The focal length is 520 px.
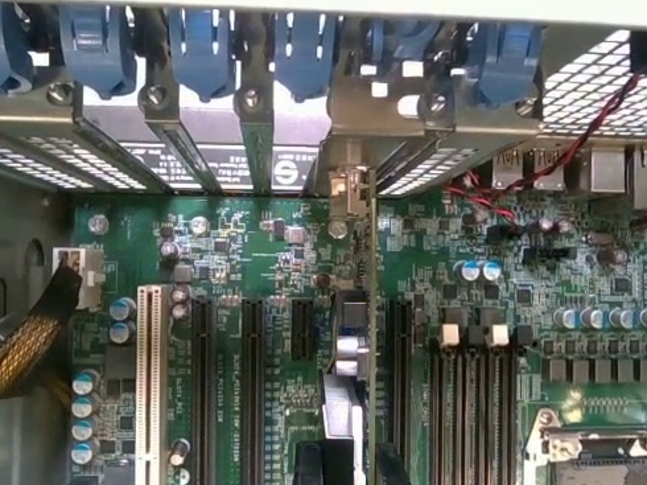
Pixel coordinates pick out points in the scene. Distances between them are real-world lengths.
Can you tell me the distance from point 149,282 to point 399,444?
0.12 meters

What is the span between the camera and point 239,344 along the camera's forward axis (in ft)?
0.71

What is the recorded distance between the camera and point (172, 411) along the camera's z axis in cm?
21.1

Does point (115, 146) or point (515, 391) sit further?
point (515, 391)

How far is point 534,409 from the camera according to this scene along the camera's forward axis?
228 mm

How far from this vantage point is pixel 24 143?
125 mm

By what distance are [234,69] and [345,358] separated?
80 mm

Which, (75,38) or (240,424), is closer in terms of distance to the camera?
(75,38)

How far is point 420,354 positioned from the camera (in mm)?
224

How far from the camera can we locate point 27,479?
0.18 meters

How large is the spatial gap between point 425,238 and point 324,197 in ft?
0.16

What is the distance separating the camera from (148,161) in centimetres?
15.6

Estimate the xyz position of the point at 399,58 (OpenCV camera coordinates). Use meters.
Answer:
(0.016, -0.039, 0.112)

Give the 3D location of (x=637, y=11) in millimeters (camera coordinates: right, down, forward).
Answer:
(45, -33, 77)

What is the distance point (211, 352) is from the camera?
21.3 centimetres

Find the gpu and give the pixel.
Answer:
(341, 398)

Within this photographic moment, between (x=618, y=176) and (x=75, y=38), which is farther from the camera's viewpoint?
(x=618, y=176)

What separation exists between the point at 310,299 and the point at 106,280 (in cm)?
8.6
